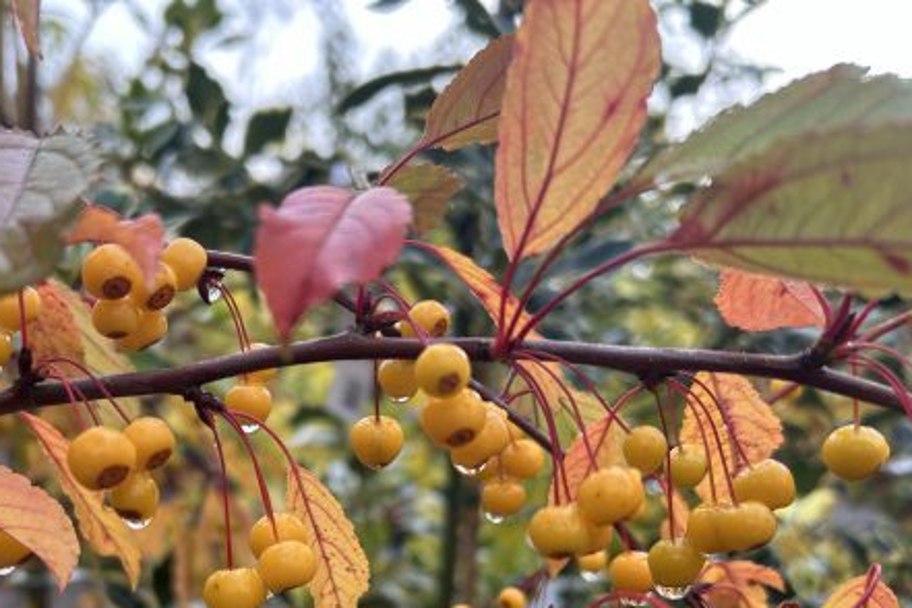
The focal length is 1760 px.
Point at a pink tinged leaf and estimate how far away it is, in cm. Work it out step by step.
Pixel: (325, 247)
Endpoints: (259, 286), (404, 197)
Size in pixels = √((404 − 259)² + (286 − 197)²) = 170 px
Actual size ≈ 2.8 cm
Depth = focal length × actual size / size in pixels = 1760 × 2.8 / 170 = 29.0 cm
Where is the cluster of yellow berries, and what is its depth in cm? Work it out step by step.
Pixel: (135, 294)
Endpoints: (92, 321), (203, 249)
Size in pixels = √((203 − 92)² + (321 − 249)²) = 132 px
Actual size ≈ 2.8 cm
Depth = focal length × actual size / size in pixels = 1760 × 2.8 / 132 = 37.3 cm
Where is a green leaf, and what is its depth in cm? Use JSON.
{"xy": [9, 201], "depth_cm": 29.8}
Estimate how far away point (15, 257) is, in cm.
28.7
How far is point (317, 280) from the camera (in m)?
0.287
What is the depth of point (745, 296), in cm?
38.4
